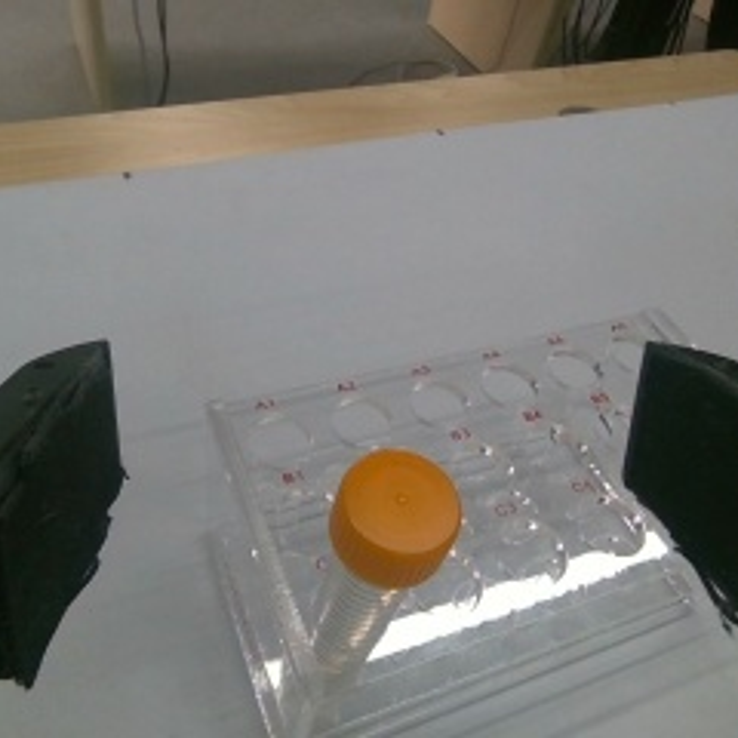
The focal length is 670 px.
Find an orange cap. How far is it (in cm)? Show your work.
Location: (398, 515)
Opposite edges: (373, 585), (415, 457)
Apparent size = √((415 − 373)² + (585 − 457)²) = 135 px
Actual size ≈ 2.2 cm
Distance from the camera = focal length × actual size / apparent size = 670 × 2.2 / 135 = 10.9 cm
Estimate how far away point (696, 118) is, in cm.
48.0
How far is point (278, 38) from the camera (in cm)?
210.3
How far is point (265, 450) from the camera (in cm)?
17.4
